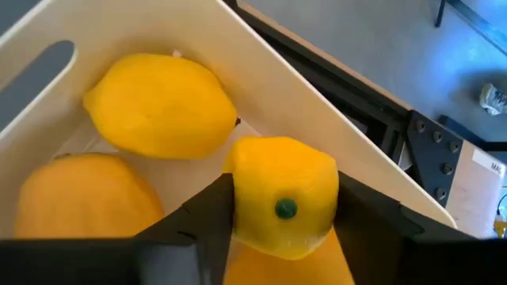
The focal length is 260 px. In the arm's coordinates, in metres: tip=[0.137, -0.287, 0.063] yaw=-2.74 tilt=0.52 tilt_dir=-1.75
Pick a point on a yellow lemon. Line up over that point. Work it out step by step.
Yellow lemon: at (286, 201)
Spot straight below the gripper: (277, 186)
Offset right in the picture ≈ -0.007 m, ignoring height (the point only appears right of the landing spot because of the viewpoint)
Offset up in the picture ≈ -0.002 m
Picture right, in the arm's axes = (cos(yaw), sin(yaw)) = (cos(-2.74), sin(-2.74)) = (-0.920, -0.391)
Picture up, in the arm's axes = (-sin(yaw), cos(yaw)) = (0.391, -0.920)
Move = offset right · picture right + offset up · picture up = -0.007 · (-0.920, -0.391) + (-0.002) · (0.391, -0.920) = (0.006, 0.005) m
New position = tip + move = (0.137, -0.287) + (0.006, 0.005) = (0.143, -0.282) m
Length of the move = √(0.006² + 0.005²) = 0.008 m
Lined up already (within 0.02 m)? 0.008 < 0.02, so yes
